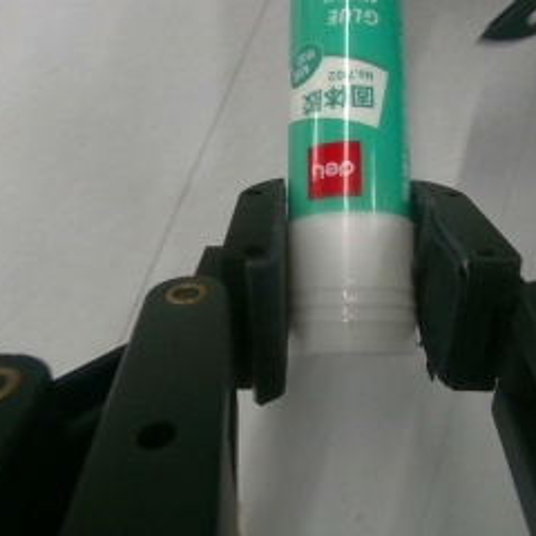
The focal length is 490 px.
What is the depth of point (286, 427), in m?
0.130
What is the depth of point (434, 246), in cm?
8.1
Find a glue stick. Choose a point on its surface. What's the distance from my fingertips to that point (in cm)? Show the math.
Where the fingertips would meet: pixel (336, 247), depth ≈ 10.8 cm
Glue stick: pixel (349, 161), depth ≈ 8.0 cm
Ahead = object depth - fingertip depth = 8.0 - 10.8 = -2.8 cm
Right of the fingertips ≈ 0.1 cm
Down from the fingertips ≈ -1.3 cm
Distance = sqrt(ahead^2 + right^2 + down^2) = sqrt((-2.8)^2 + 0.1^2 + (-1.3)^2) = 3.1 cm
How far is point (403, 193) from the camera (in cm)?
8.4
